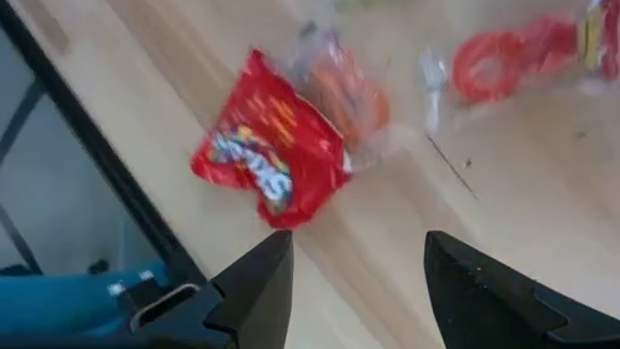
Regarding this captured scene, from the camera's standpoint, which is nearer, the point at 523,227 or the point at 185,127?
the point at 523,227

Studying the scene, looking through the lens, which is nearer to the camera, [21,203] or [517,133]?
[517,133]

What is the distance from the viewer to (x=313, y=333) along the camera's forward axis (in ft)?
0.702

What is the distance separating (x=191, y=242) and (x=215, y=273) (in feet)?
0.076

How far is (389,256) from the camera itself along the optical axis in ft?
0.613

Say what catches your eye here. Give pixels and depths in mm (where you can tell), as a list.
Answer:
- red candy packet [272,156]: 187 mm
- red ring-shaped sweet [532,50]

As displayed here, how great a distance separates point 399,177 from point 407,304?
61 mm

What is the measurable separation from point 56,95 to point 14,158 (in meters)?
1.804

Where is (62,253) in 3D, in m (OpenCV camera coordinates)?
(-0.999, 0.322, 1.682)

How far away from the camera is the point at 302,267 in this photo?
0.210m

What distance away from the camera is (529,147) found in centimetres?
15.3

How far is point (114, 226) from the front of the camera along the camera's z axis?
58.72 inches

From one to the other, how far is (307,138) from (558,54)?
3.92 inches

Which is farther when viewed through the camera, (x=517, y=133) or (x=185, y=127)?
(x=185, y=127)

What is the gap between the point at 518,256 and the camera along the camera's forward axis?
161 millimetres

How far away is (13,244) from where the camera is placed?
6.082 feet

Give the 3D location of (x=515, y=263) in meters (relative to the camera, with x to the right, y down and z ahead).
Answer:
(0.085, 0.037, 0.162)

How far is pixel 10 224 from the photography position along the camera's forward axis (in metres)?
1.833
